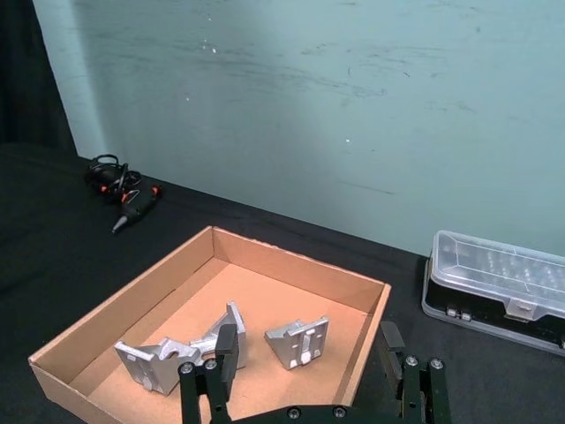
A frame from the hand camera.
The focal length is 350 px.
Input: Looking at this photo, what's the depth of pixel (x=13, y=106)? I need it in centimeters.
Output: Around 75.8 cm.
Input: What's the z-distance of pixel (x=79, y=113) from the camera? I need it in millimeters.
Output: Around 955 mm.
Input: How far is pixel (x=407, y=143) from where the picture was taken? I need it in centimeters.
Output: Around 63.8 cm.
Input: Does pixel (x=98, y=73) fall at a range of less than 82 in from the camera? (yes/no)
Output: Yes.
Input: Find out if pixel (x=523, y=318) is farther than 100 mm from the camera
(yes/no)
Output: Yes.
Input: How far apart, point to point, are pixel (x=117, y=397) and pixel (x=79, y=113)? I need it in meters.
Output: Around 0.927 m.
